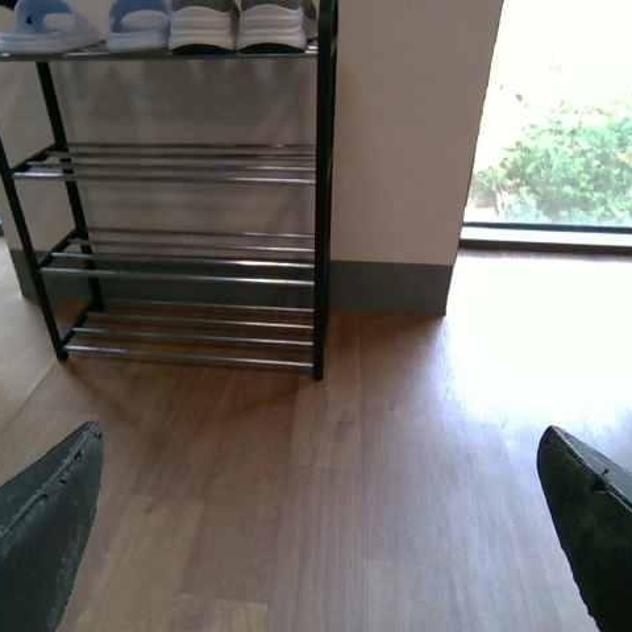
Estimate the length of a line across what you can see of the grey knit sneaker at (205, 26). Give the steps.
Physical size ≈ 8.0 cm
Edges: (171, 26), (235, 26)
Size in the image = 235 - 171 = 64 px
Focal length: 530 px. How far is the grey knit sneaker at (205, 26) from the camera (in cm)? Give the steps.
Distance = focal length × physical size / size in the image = 530 × 8.0 / 64 = 66.2 cm
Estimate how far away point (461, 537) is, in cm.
68.4
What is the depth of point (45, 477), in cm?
8.1
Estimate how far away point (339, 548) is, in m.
0.675
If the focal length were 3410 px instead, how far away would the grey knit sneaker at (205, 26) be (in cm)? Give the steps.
Distance = focal length × physical size / size in the image = 3410 × 8.0 / 64 = 426.2 cm
